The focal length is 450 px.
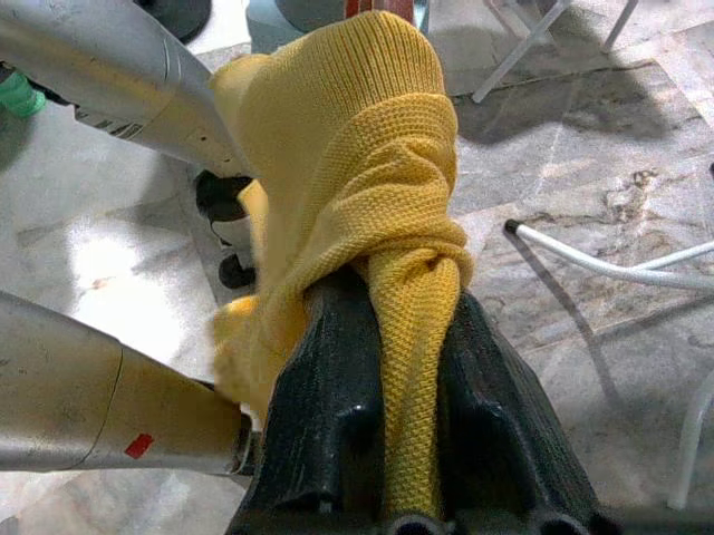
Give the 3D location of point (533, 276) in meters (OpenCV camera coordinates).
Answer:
(0.358, 0.030, 0.907)

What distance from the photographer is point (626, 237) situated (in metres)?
0.951

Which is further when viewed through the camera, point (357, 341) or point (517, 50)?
point (517, 50)

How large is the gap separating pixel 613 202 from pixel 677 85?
404 mm

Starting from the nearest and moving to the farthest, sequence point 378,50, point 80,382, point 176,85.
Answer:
point 378,50
point 80,382
point 176,85

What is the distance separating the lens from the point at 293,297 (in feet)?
0.280

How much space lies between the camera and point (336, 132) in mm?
93

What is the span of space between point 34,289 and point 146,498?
44.2 centimetres

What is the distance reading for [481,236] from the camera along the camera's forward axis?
930 mm

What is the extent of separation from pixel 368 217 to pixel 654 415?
0.968 metres

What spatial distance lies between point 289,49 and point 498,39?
3.944ft

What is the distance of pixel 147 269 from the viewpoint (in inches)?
34.23

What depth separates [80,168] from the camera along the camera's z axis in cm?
94.2

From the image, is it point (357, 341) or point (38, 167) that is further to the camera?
point (38, 167)

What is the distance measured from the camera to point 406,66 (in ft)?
0.292

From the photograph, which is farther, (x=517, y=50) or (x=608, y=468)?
(x=517, y=50)

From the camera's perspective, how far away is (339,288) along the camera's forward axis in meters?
0.076

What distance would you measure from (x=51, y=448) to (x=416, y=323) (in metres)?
0.281

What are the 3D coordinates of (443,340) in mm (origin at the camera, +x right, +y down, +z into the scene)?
(13, 11, 65)

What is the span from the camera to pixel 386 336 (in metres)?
0.065

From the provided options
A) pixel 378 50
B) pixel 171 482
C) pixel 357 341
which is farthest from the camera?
pixel 171 482

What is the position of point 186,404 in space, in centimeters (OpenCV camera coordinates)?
(-12.7, 10.7, 34.1)

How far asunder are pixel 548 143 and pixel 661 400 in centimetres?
57.5
